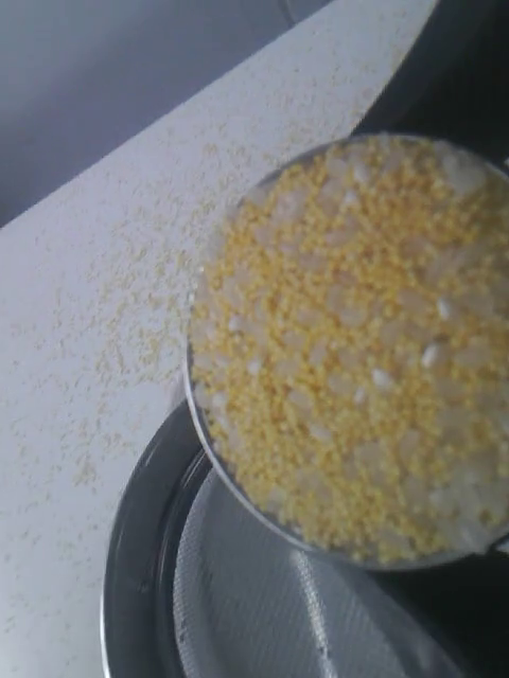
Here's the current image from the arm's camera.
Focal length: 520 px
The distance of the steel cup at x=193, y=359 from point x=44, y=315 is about 43.3 cm.
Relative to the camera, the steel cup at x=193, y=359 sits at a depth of 9.5 cm.
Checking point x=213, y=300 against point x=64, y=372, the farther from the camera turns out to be point x=64, y=372.
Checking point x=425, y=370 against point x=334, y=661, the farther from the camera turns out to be point x=334, y=661.
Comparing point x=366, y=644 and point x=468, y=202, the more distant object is point x=366, y=644.
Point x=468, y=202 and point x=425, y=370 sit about 2.1 cm from each other.
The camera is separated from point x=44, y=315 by 49.3 cm.
